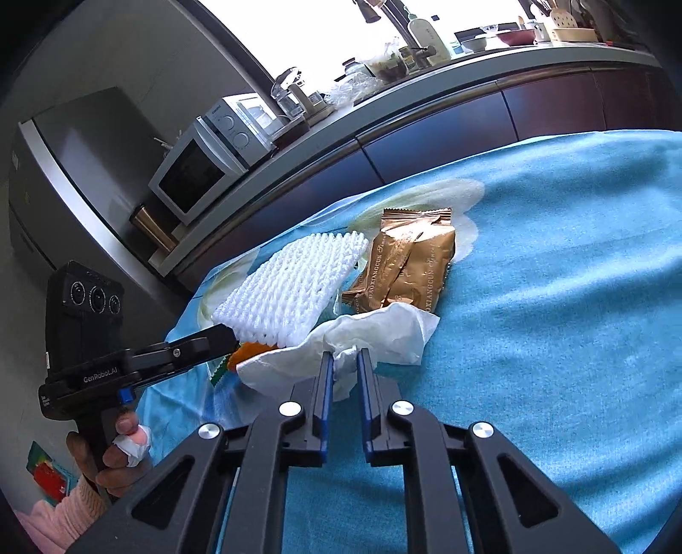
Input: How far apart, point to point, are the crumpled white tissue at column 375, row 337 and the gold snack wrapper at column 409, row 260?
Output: 60 mm
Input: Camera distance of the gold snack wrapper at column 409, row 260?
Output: 157 mm
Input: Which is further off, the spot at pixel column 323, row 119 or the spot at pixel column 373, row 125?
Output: the spot at pixel column 323, row 119
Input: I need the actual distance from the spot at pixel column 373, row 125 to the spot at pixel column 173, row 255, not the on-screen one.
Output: 678 mm
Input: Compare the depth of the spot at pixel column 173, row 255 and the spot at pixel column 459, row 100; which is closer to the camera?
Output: the spot at pixel column 459, row 100
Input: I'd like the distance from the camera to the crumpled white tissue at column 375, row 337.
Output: 122 mm
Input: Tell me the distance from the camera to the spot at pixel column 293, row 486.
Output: 122 mm
